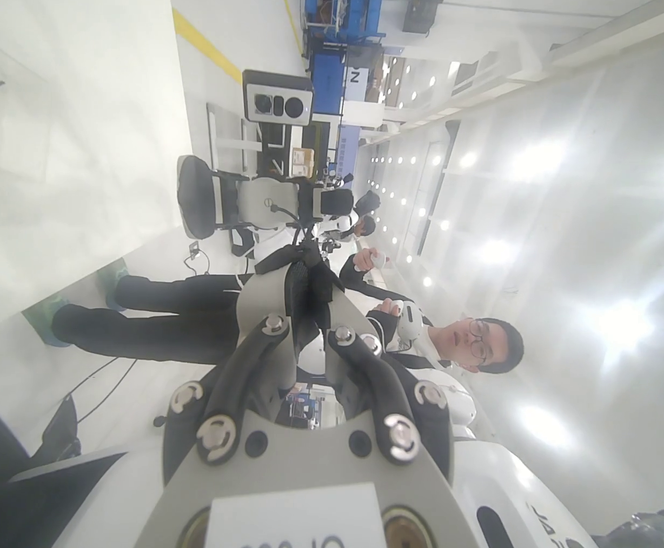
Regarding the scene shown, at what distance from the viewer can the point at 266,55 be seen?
2.73m

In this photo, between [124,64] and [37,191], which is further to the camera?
[124,64]

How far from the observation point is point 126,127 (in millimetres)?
326

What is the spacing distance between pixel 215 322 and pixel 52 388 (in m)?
0.42

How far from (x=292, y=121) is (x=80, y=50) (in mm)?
271

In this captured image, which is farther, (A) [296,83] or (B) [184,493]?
(A) [296,83]

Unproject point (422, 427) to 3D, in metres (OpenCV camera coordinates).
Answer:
(0.024, 0.041, 0.067)

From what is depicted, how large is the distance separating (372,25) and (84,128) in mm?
5733

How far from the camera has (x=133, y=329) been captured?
821 mm

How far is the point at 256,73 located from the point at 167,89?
31.6 centimetres

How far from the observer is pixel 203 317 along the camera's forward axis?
33.55 inches

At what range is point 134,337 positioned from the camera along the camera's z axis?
811 millimetres

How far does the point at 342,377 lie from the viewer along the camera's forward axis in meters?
0.09

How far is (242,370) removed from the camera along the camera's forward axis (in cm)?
7.5

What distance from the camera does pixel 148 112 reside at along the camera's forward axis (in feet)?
1.19

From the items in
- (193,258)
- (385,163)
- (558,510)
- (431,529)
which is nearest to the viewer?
(431,529)

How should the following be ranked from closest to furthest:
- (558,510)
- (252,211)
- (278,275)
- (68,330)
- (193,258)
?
1. (278,275)
2. (252,211)
3. (558,510)
4. (68,330)
5. (193,258)

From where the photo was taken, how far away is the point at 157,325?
2.729 ft

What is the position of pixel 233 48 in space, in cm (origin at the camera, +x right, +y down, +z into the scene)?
(-84.4, -190.9, 197.1)

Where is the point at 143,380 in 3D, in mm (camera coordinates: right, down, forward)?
(-1118, 623, 1339)

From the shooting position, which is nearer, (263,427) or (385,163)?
(263,427)

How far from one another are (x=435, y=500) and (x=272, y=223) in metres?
0.21

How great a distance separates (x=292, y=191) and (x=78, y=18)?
0.33 meters
